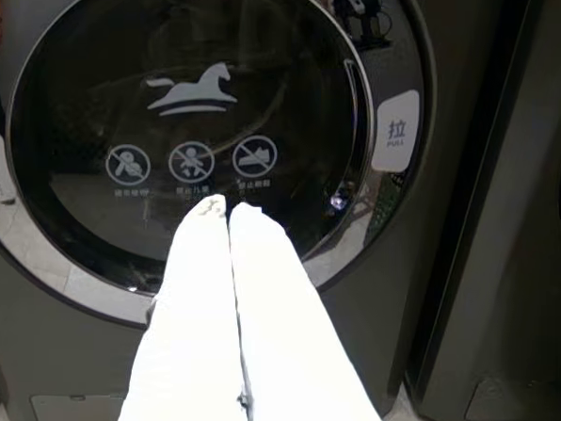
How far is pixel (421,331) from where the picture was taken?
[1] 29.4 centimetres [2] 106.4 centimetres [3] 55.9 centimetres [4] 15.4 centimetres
[2] 106.4 centimetres
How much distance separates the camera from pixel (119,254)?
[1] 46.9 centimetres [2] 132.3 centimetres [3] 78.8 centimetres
[3] 78.8 centimetres
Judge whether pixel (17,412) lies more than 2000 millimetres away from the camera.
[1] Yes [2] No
[2] No
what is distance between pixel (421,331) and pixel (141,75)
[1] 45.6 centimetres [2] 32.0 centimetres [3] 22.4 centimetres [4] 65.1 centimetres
[4] 65.1 centimetres
